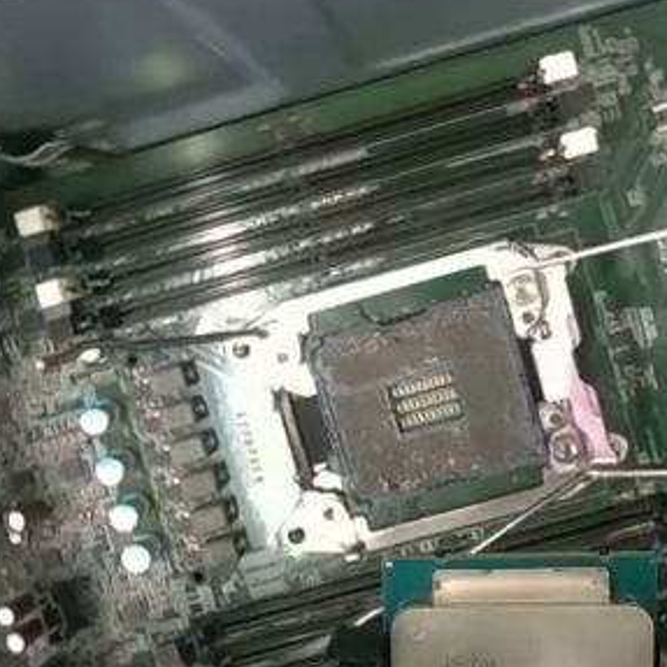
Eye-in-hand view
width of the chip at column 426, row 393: 6 cm
